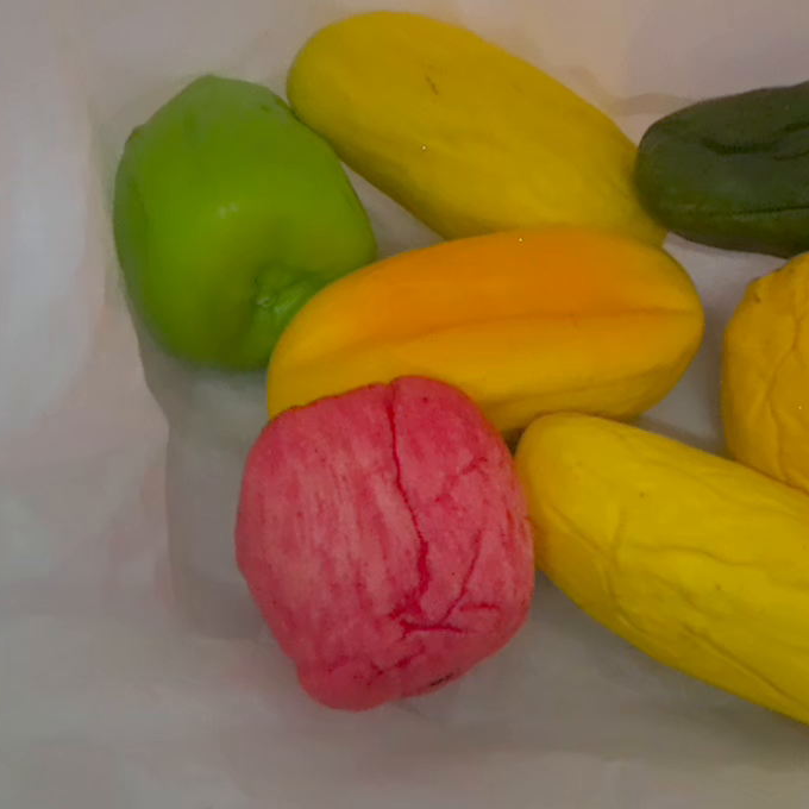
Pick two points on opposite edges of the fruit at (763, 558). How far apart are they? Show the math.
Physical span ≈ 4.6 cm
Endpoints: (709, 683), (794, 490)
Span in the image = √((794 - 709)² + (683 - 490)²) = 211 px
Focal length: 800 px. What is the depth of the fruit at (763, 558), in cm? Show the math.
Distance from the camera = focal length × physical span / span in the image = 800 × 4.6 / 211 = 17.4 cm
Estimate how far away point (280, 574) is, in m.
0.163
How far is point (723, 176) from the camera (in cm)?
21.4
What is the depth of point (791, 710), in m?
0.181
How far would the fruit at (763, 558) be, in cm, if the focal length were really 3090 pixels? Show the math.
Distance from the camera = focal length × physical span / span in the image = 3090 × 4.6 / 211 = 67.4 cm
